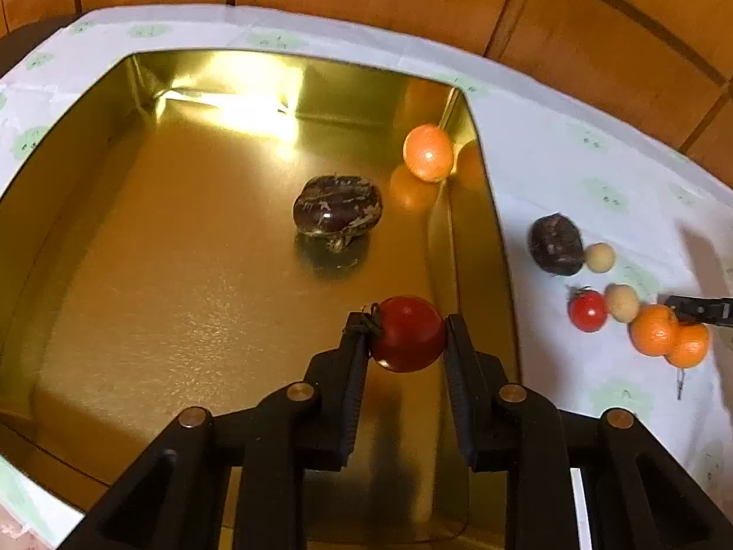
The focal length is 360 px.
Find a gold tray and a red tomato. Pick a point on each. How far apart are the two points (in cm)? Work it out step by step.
Gold tray: pixel (115, 231), depth ≈ 16.8 cm
Red tomato: pixel (407, 336), depth ≈ 10.9 cm
Gap across the image ≈ 18.1 cm
Depth gap = 16.8 - 10.9 = 5.9 cm
Straight-line distance = √(gap across the image² + depth gap²) = √(18.1² + 5.9²) = 19.0 cm
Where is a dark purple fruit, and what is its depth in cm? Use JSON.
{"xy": [338, 208], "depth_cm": 17.0}
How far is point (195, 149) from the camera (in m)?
0.22
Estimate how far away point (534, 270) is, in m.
0.23
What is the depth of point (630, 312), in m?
0.22
